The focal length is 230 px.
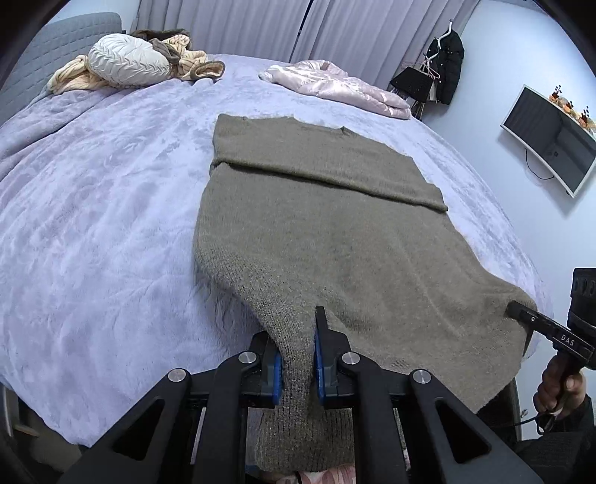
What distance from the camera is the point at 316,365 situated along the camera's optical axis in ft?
0.29

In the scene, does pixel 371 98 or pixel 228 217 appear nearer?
pixel 228 217

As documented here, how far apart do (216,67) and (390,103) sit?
0.70m

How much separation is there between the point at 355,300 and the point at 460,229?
312 millimetres

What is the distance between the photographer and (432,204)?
0.36 metres

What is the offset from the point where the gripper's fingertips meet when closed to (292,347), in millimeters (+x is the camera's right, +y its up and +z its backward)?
(-3, -5, 37)

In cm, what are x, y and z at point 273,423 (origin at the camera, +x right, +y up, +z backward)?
(-1.2, -7.6, -8.3)

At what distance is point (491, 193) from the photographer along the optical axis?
24.49 inches

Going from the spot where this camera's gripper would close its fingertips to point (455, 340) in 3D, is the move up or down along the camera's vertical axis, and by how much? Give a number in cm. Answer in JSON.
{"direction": "down", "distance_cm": 5.7}

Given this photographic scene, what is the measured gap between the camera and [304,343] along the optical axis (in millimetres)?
96

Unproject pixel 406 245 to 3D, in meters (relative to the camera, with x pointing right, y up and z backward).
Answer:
(0.134, 0.011, -0.269)

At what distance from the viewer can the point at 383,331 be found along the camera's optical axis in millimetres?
188

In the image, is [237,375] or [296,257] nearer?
[237,375]

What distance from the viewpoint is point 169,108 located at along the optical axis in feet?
1.25

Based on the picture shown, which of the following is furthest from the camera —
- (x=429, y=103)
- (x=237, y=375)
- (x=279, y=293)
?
(x=429, y=103)

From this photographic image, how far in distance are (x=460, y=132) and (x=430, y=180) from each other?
1.56 m

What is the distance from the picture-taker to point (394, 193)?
33.3 cm

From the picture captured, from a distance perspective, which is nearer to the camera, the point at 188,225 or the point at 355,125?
the point at 188,225

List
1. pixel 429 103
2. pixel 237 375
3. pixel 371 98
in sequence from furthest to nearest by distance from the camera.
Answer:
pixel 429 103 → pixel 371 98 → pixel 237 375

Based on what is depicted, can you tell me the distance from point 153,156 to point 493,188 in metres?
1.79

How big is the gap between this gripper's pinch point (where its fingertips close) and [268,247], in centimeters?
9.6

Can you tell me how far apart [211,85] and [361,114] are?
475 mm

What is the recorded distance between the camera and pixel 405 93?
1441 mm

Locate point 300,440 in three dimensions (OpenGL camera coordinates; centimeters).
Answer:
(0.0, -8.9, -8.4)

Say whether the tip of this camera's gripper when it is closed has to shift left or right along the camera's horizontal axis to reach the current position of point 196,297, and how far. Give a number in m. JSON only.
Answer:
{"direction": "left", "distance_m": 0.080}

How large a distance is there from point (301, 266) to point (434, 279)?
0.17 m

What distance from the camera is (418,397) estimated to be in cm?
5.5
